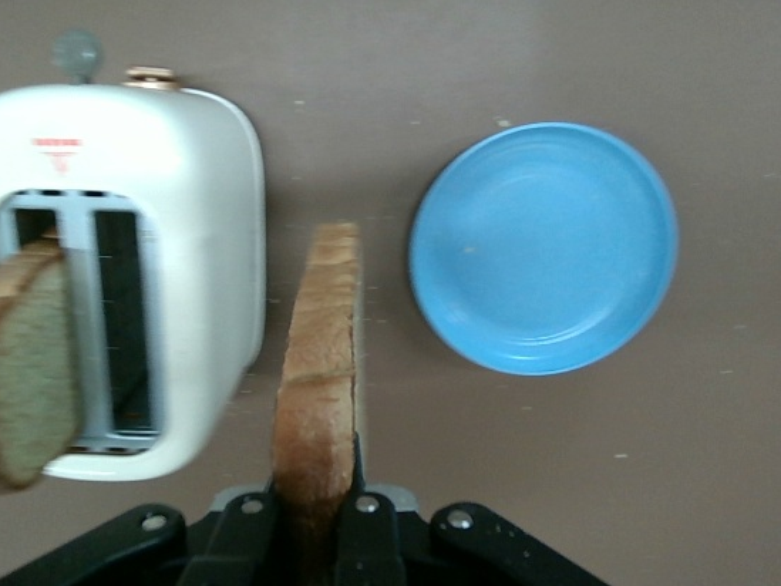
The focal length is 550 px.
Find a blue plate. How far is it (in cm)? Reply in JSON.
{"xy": [542, 255], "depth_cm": 43.5}
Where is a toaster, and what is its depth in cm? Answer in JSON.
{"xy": [144, 177], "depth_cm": 27.1}
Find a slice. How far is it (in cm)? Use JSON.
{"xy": [4, 407], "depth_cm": 23.9}
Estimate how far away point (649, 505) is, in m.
0.499
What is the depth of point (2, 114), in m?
0.265
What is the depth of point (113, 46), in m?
0.406
